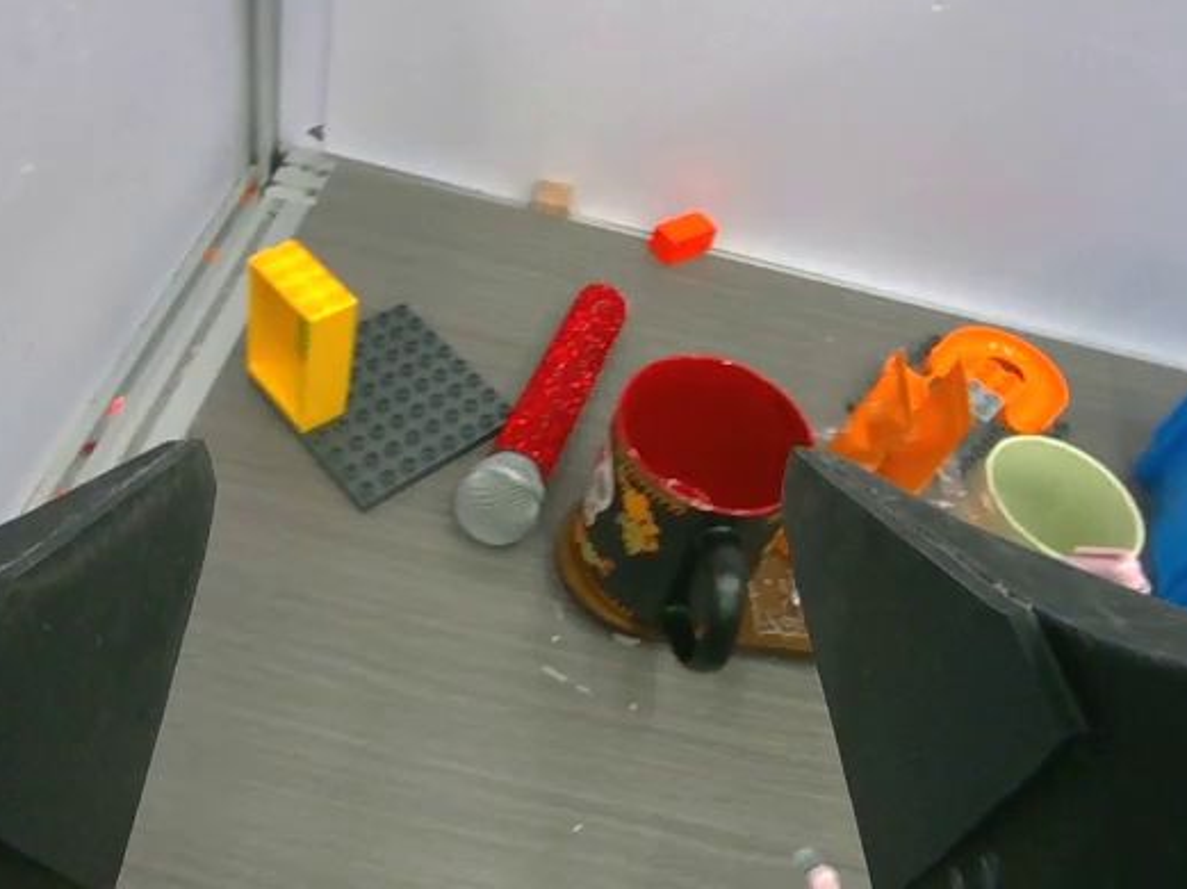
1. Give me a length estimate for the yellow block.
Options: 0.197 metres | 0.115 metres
0.115 metres
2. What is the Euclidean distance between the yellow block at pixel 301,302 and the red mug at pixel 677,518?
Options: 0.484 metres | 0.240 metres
0.240 metres
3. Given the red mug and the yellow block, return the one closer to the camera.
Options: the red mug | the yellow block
the red mug
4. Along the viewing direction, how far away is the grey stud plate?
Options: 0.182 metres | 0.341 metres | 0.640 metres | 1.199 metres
0.640 metres
